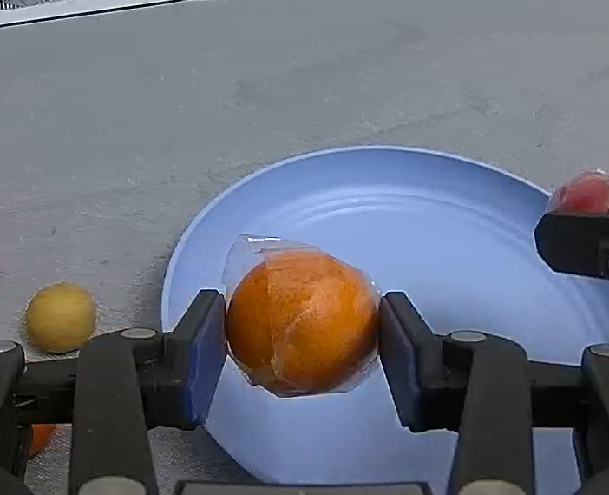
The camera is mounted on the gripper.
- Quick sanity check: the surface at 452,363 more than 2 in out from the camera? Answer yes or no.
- Yes
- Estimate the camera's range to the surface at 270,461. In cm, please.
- It's roughly 21.5 cm from the lens.
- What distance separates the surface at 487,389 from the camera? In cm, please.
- The surface at 487,389 sits about 9.0 cm away.
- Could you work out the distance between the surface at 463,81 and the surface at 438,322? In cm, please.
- They're about 22.3 cm apart.
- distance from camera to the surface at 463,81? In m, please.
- It's about 0.431 m away.
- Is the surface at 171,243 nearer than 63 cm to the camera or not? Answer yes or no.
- Yes
